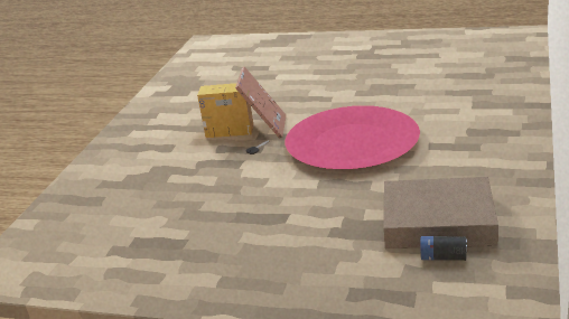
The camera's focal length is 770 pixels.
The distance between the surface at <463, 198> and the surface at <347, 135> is 335 millimeters.
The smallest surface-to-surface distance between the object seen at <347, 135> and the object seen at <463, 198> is 84 millimeters.
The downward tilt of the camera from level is 29°.
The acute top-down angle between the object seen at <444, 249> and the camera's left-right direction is 10°.
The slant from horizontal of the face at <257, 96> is 58°.
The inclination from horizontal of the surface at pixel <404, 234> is 90°.
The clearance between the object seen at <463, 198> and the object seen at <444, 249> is 6 millimeters.
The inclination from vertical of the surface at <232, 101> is 0°.
